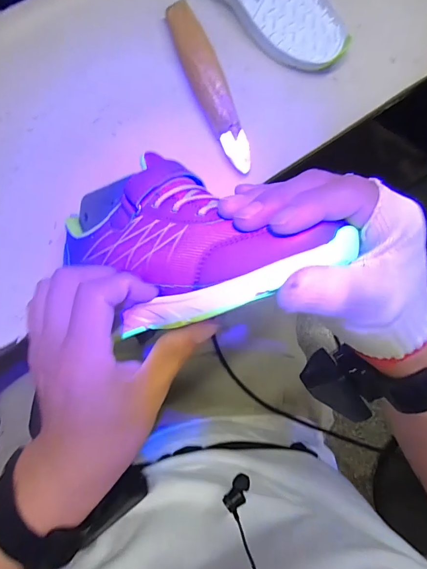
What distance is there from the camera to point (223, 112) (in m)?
0.340

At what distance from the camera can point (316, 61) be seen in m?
0.359

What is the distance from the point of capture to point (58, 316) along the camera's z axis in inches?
8.59

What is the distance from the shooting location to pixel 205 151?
355mm

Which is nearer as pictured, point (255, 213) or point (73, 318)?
point (255, 213)

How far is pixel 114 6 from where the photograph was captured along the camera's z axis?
13.31 inches

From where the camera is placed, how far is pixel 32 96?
0.331m

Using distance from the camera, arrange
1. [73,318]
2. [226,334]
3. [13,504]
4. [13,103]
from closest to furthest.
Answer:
1. [73,318]
2. [13,504]
3. [13,103]
4. [226,334]

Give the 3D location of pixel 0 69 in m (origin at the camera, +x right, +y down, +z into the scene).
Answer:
(-0.192, -0.194, 0.324)

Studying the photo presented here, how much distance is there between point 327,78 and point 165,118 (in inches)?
6.92

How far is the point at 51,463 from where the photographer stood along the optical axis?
0.757 ft

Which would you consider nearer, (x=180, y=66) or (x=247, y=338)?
(x=180, y=66)

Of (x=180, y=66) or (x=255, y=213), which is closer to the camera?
(x=255, y=213)

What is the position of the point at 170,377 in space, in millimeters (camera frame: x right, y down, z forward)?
(-28, 60, 243)

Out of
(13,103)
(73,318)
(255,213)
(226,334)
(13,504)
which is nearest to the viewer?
(255,213)

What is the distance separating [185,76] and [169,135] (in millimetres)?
59

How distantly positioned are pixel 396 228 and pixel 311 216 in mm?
52

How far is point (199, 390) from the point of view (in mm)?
479

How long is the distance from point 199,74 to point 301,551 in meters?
0.380

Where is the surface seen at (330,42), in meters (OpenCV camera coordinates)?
(0.118, -0.244, 0.359)

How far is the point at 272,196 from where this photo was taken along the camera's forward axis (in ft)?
0.628

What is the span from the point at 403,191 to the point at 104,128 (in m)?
1.137

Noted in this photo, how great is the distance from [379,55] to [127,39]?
26.4cm
